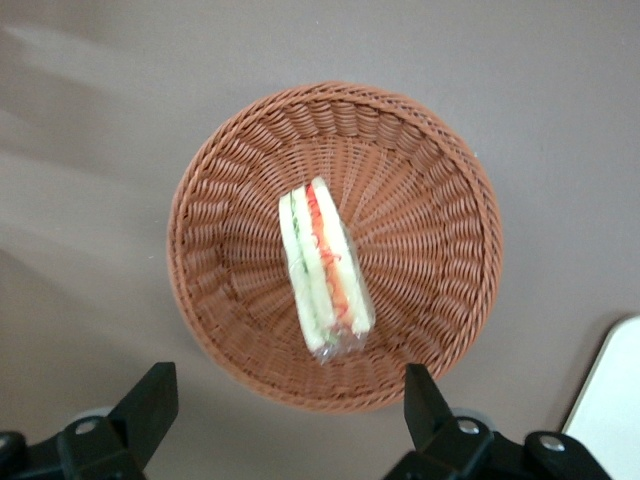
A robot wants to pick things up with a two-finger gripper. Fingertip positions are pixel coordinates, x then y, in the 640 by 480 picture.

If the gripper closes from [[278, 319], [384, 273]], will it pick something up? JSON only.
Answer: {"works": true}

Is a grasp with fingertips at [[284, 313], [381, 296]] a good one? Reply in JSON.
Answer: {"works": true}

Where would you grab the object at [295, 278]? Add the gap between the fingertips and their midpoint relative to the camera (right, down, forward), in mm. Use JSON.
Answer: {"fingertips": [[291, 310], [366, 276]], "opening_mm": 64, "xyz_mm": [4, 37, 296]}

